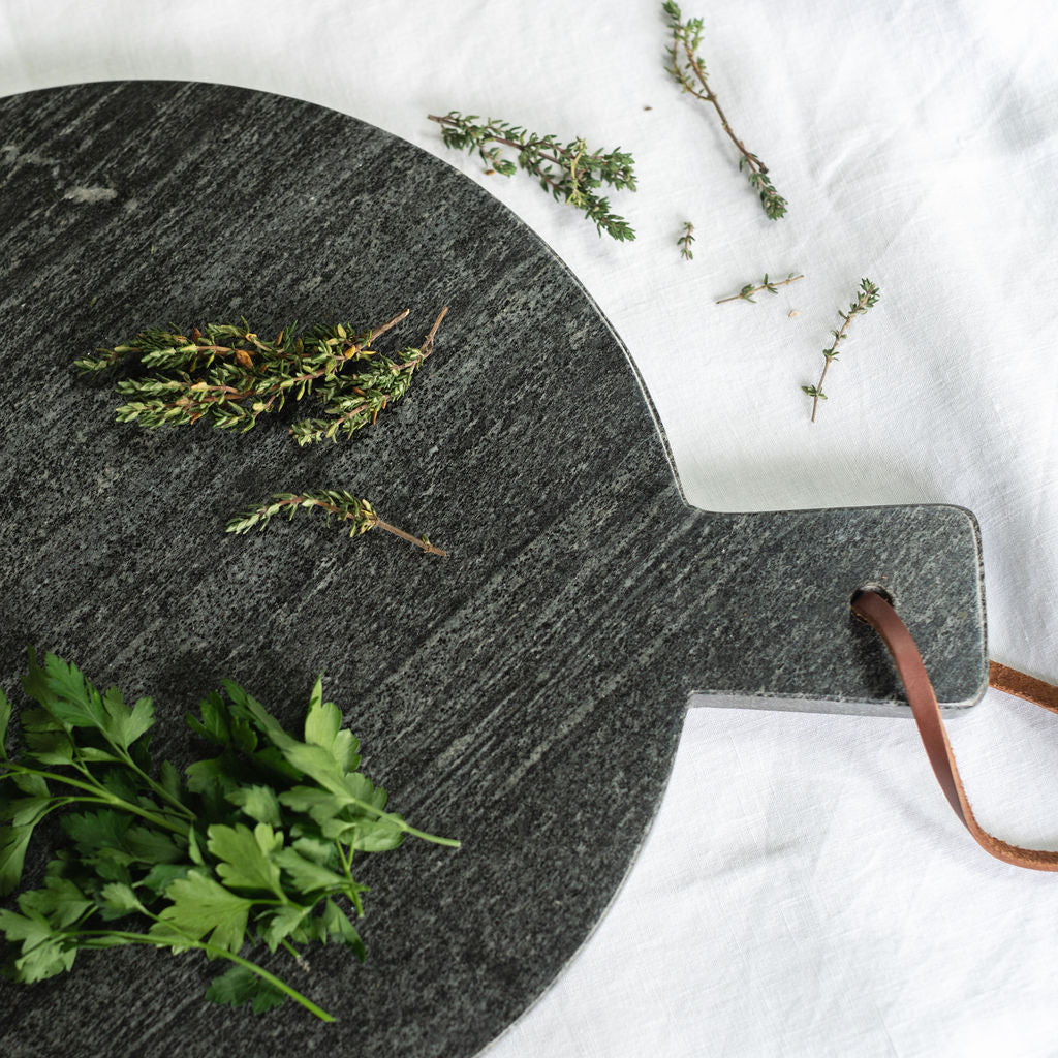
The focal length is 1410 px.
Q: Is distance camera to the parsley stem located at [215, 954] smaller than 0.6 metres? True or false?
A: true
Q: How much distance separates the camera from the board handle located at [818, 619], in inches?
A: 16 inches
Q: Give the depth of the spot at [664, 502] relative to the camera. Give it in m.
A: 0.42 metres
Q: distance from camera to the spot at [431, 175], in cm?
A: 43 centimetres
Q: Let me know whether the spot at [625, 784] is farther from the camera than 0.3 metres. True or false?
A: true
